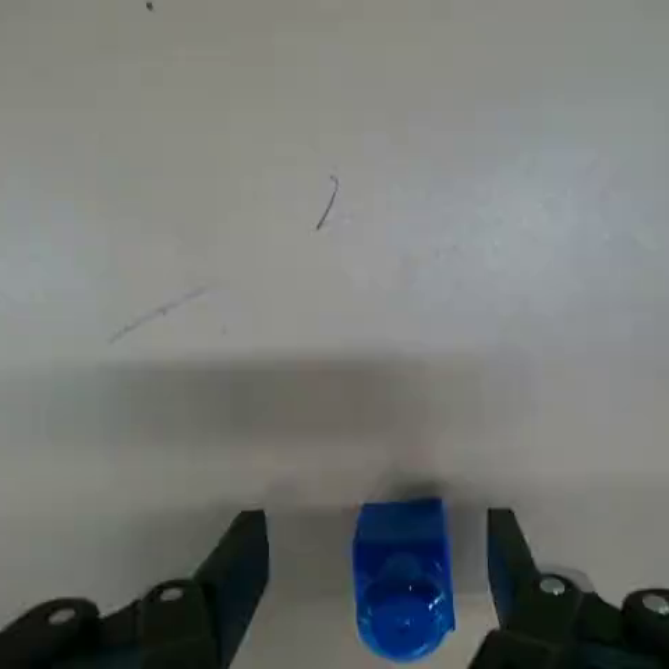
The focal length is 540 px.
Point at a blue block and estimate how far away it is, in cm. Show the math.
Position in the image: (400, 542)
Endpoints: (354, 585), (451, 577)
Size in the image = √((451 − 354)² + (585 − 577)²) = 97 px
Actual size ≈ 2.9 cm
Distance = focal length × actual size ÷ size in the image = 540 × 2.9 ÷ 97 = 16.1 cm
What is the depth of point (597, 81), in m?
0.192
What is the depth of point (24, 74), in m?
0.192
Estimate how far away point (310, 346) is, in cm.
19.6
